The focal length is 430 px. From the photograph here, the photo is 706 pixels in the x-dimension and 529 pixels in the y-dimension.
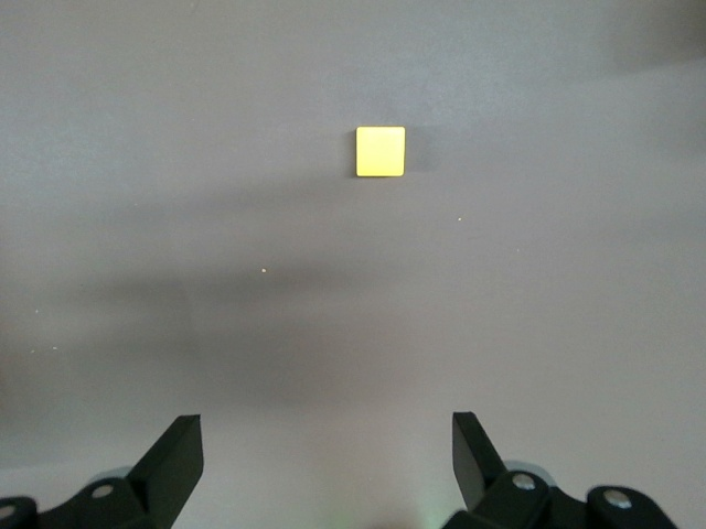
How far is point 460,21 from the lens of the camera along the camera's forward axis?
0.444 meters

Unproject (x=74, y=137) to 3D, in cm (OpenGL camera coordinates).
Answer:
(-32.7, 15.0, -49.2)

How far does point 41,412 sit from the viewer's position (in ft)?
1.993

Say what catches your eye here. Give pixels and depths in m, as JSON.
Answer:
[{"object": "block", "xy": [381, 151], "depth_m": 0.439}]

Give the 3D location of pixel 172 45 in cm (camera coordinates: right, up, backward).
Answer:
(-19.9, 24.0, -46.0)

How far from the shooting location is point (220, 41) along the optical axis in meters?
0.457

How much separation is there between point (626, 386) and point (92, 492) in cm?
63.7

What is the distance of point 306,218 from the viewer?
51.1cm

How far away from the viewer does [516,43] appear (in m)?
0.448

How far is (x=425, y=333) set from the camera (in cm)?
55.1

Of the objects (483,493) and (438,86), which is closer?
(483,493)

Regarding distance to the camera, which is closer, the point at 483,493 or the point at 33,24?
the point at 483,493

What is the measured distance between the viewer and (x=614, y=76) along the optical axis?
0.454 meters

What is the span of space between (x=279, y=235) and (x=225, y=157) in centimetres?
10.9

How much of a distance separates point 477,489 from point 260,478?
595 millimetres

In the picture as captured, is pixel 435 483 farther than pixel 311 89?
Yes

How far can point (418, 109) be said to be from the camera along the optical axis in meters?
0.472

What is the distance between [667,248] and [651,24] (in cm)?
24.9
